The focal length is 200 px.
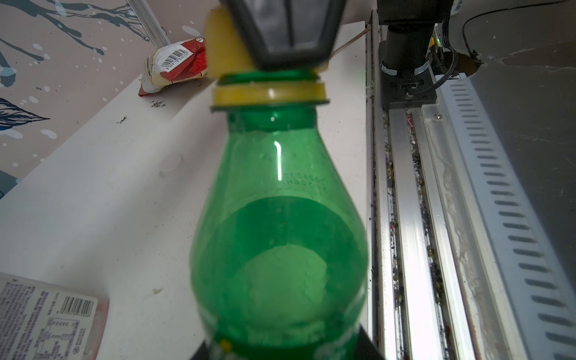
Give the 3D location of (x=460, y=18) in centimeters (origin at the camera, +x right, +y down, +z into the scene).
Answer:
(35.1, -29.5, 40.6)

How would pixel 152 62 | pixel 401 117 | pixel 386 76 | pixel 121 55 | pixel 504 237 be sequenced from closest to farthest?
pixel 504 237 < pixel 401 117 < pixel 386 76 < pixel 152 62 < pixel 121 55

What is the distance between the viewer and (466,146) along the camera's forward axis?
24.1 cm

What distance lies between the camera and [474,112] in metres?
0.27

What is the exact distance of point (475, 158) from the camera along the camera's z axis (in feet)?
0.75

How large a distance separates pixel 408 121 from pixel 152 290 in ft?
1.25

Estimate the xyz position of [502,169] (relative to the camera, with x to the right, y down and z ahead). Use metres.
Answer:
(0.230, -0.006, 0.215)

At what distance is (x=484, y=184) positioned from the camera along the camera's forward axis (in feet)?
0.69

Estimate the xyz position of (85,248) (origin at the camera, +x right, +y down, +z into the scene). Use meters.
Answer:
(-0.282, 0.097, 0.284)

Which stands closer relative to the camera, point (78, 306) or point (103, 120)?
point (78, 306)

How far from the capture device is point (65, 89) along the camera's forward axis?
1.753 feet

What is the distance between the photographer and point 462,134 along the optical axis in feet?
0.83

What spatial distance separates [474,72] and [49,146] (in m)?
0.91

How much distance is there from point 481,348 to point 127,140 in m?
0.60

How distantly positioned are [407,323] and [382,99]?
10.72 inches

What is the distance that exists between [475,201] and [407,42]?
229 mm

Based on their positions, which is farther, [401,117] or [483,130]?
[401,117]

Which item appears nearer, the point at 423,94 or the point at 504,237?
the point at 504,237

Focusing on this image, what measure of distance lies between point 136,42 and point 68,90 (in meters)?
0.27

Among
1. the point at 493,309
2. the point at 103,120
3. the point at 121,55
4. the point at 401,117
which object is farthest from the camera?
the point at 121,55

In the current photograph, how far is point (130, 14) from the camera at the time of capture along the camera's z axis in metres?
0.67

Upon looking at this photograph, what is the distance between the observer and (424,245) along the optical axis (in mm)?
193

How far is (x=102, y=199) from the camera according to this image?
1.110ft
